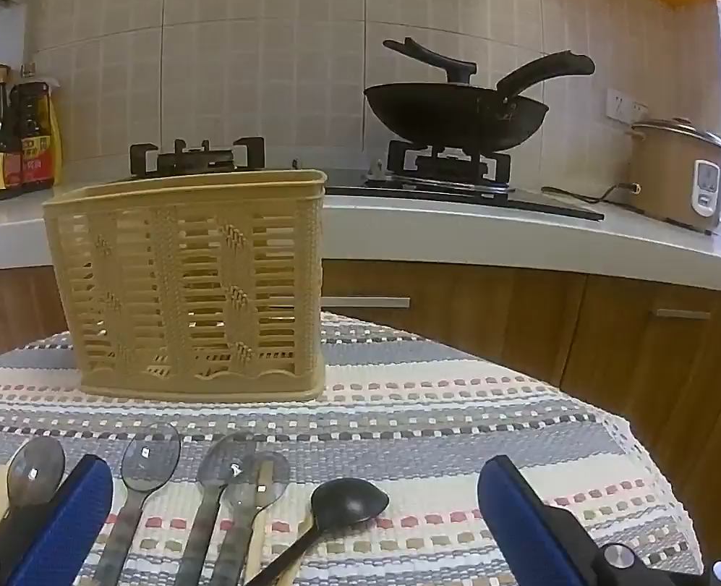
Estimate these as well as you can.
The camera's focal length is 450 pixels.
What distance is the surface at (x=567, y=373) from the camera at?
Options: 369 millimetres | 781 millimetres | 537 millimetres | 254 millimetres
537 millimetres
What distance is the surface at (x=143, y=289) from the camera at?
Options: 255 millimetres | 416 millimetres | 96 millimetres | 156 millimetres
255 millimetres
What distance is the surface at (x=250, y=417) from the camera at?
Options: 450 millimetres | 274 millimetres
274 millimetres
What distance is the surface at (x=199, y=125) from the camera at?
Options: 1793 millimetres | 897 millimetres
897 millimetres
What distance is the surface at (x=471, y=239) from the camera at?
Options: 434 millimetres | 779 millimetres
434 millimetres
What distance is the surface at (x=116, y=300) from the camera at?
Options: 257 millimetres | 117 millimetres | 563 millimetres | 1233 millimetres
257 millimetres
